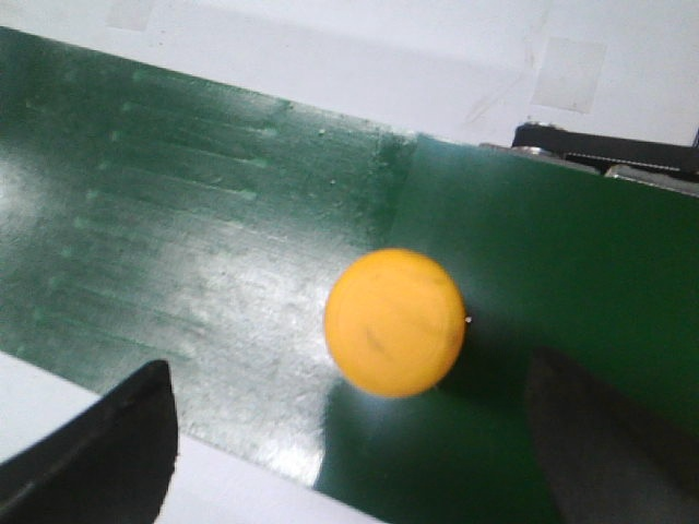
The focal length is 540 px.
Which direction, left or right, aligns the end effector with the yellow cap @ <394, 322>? Right, as far as I can tell.
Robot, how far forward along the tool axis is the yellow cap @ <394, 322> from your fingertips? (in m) 0.035 metres more.
